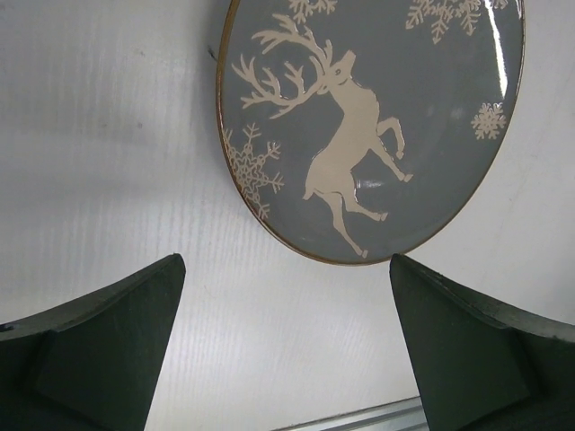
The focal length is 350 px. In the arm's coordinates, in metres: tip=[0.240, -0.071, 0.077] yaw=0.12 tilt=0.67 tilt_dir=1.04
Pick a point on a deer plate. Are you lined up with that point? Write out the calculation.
Deer plate: pixel (364, 114)
Spot straight below the gripper: (236, 211)
Gap right in the image ≈ 0.083 m
Gap up in the image ≈ 0.053 m
Image right, in the arm's axes = (cos(yaw), sin(yaw)) = (cos(0.12), sin(0.12)) = (0.993, 0.120)
Image up, in the arm's axes = (-sin(yaw), cos(yaw)) = (-0.120, 0.993)
Move = gap right · image right + gap up · image up = 0.083 · (0.993, 0.120) + 0.053 · (-0.120, 0.993) = (0.076, 0.063) m
New position = tip + move = (0.240, -0.071) + (0.076, 0.063) = (0.316, -0.008) m
Length of the move = √(0.076² + 0.063²) = 0.099 m
Lined up (within 0.02 m)? 0.099 ≥ 0.02, so no
